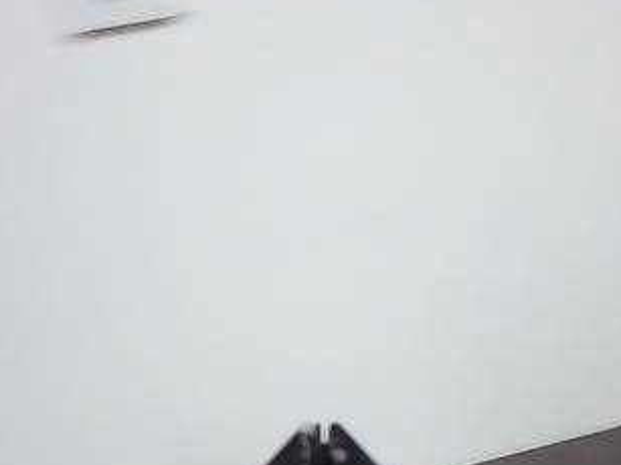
Tell me the distance from the camera to the spot at (369, 178). Report lengths in millimetres. No need to be exact.
847 millimetres

What's the depth of the spot at (613, 368) in this frame? Report lengths in millimetres. No need to be exact.
916 millimetres

Measure the spot at (369, 178) to the spot at (593, 286), straight line. Report lengths in millimetres. No need to be exact.
252 millimetres

Could you estimate how far the spot at (377, 138) is from the camera? Report lengths in millimetres. No need to be exact.
847 millimetres

